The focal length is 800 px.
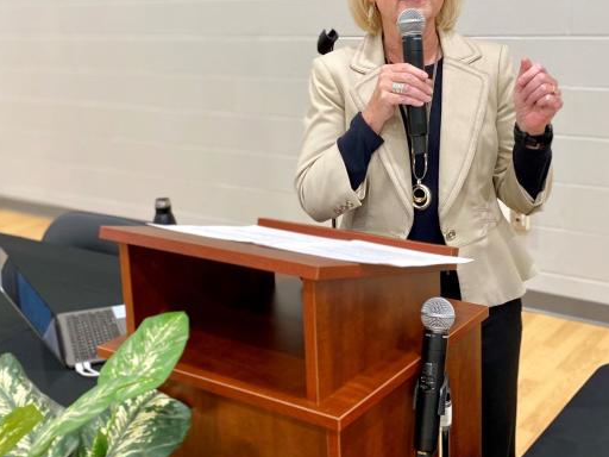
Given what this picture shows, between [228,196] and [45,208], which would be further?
[45,208]

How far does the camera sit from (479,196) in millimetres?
1426

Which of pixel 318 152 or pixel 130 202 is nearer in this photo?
pixel 318 152

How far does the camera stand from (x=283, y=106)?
3839 mm

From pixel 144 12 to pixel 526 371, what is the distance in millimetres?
2716

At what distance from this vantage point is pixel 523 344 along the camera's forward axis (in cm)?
305

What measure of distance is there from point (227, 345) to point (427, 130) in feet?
1.60

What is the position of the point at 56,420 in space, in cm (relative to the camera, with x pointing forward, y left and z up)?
(82, 25, -19)

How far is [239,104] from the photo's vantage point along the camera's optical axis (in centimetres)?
400

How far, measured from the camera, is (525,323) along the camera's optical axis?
10.7 feet

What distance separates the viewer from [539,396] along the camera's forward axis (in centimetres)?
267

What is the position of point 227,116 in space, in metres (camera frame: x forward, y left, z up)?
(4.06, 0.39, 0.58)

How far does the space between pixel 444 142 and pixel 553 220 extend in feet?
6.44

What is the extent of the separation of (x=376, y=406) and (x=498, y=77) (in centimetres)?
74

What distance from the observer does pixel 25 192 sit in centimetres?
519

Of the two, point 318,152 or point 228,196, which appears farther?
point 228,196

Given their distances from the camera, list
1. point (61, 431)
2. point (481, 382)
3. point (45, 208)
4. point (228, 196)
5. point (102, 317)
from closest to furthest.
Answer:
1. point (61, 431)
2. point (481, 382)
3. point (102, 317)
4. point (228, 196)
5. point (45, 208)

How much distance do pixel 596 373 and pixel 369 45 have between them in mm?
707

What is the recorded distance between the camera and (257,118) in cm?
395

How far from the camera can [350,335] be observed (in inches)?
37.7

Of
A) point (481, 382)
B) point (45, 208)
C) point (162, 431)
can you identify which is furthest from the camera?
point (45, 208)

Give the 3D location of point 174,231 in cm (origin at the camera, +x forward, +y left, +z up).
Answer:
(101, 17, 0)

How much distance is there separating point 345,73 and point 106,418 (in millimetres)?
747
